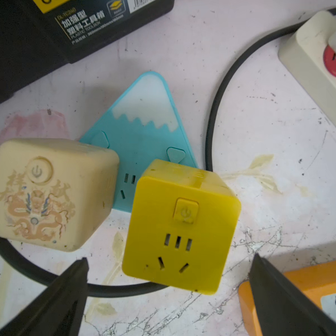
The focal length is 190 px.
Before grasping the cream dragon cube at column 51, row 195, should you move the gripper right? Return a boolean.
False
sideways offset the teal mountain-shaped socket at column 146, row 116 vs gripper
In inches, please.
0.8 in to the left
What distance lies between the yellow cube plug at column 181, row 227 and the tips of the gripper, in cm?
About 2.1 cm
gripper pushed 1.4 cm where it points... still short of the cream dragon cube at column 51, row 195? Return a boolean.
True
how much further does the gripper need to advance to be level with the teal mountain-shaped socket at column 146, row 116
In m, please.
About 0.096 m
